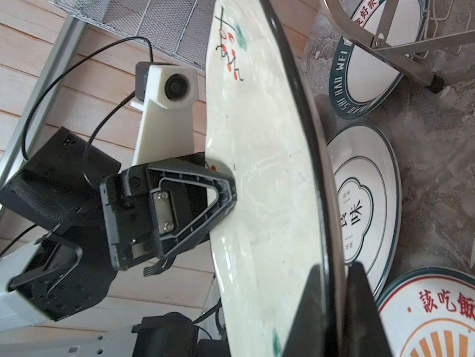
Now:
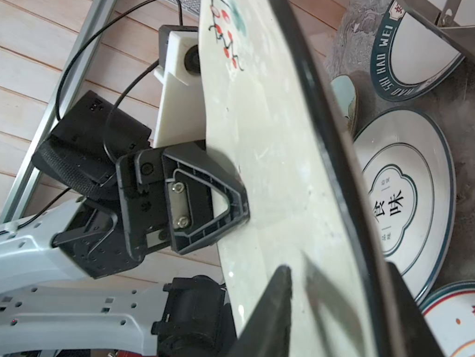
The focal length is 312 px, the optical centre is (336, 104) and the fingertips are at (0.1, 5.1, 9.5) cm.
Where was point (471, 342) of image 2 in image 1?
[421, 326]
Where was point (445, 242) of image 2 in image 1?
[394, 239]
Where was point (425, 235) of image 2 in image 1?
[380, 237]
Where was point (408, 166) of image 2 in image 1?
[365, 177]
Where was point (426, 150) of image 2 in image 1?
[378, 160]
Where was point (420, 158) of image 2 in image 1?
[374, 167]
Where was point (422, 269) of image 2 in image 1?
[379, 268]
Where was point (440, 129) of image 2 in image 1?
[388, 140]
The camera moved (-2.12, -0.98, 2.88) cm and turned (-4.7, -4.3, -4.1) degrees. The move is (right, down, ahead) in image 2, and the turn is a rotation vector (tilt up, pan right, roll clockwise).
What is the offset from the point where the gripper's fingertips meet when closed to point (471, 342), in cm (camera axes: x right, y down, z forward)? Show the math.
Same point in image 1: (421, 326)
Lens distortion: small
Without the rotation = (421, 326) rotated by (4.7, 4.3, 4.1) degrees = (427, 300)
Disparity in x = 427 - 471 = -44 px
Pixels from centre = 427 - 336 = 91 px
Depth = (focal length × move right - pixels from centre × move ahead) / disparity = (312 × (-2.12) - 91 × 2.88) / (-44) = (-661.44 - 262.08) / (-44) = -923.52 / (-44) = 21.0 cm
Right of the camera ≈ 9.2 cm
Down from the camera ≈ 14.9 cm
From the fingertips = (right, down, depth) - fingertips = (9.2, 14.9, 21.0) - (0.1, 5.1, 9.5) = (9.1, 9.8, 11.5) cm
Would closing now pinch that exact spot? no
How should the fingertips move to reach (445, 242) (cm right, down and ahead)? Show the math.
Same point in image 1: (394, 239)
Lens distortion: small
Without the rotation = (394, 239) rotated by (4.7, 4.3, 4.1) degrees = (408, 216)
Disparity in x = 408 - 445 = -37 px
Pixels from centre = 408 - 336 = 72 px
Depth = (focal length × move right - pixels from centre × move ahead) / disparity = (312 × (-2.12) - 72 × 2.88) / (-37) = (-661.44 - 207.36) / (-37) = -868.8 / (-37) = 23.5 cm
Right of the camera ≈ 8.3 cm
Down from the camera ≈ 9.7 cm
From the fingertips = (right, down, depth) - fingertips = (8.3, 9.7, 23.5) - (0.1, 5.1, 9.5) = (8.2, 4.6, 14.0) cm
Would closing now pinch that exact spot? no
